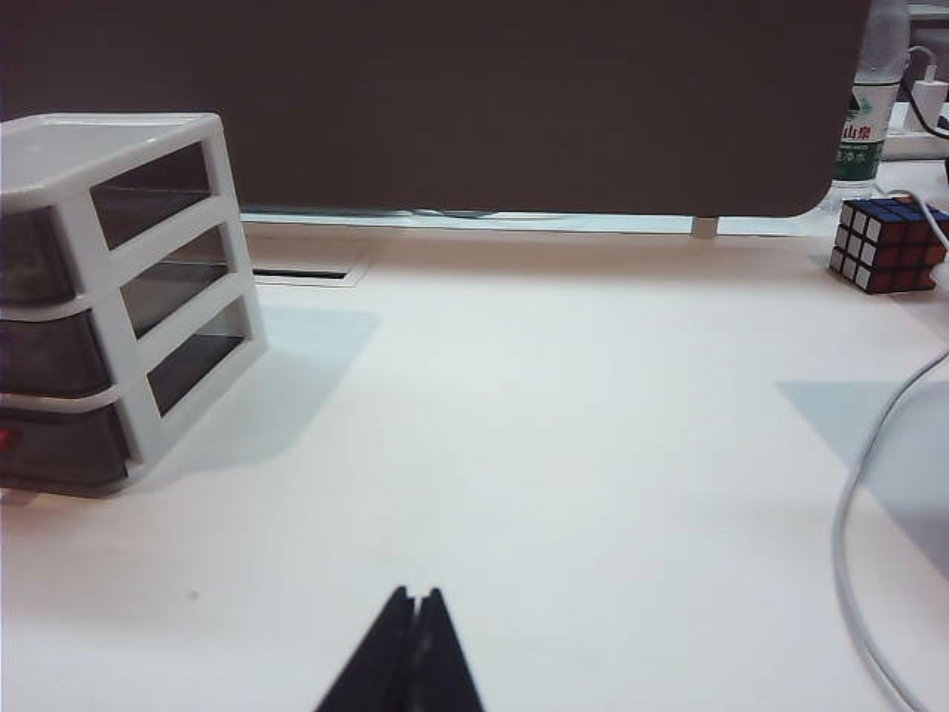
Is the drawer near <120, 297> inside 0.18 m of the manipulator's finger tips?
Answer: no
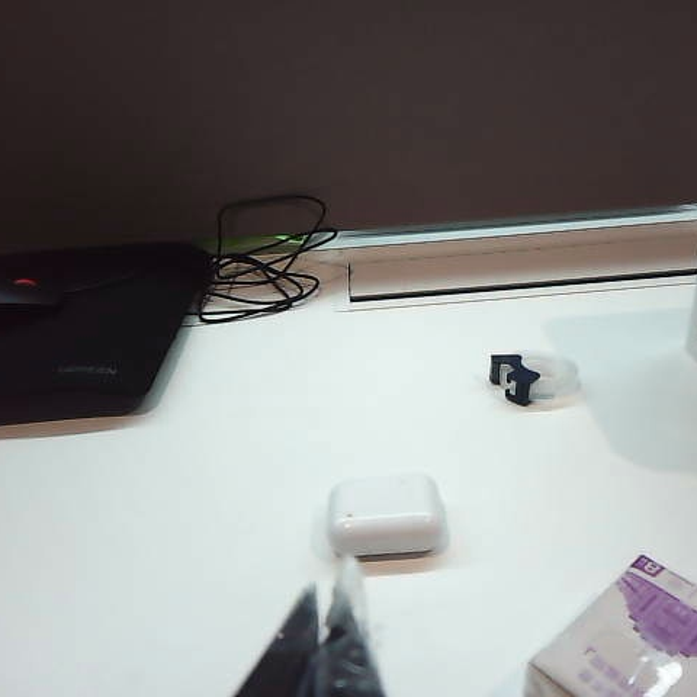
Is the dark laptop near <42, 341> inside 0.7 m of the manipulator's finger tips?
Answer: yes
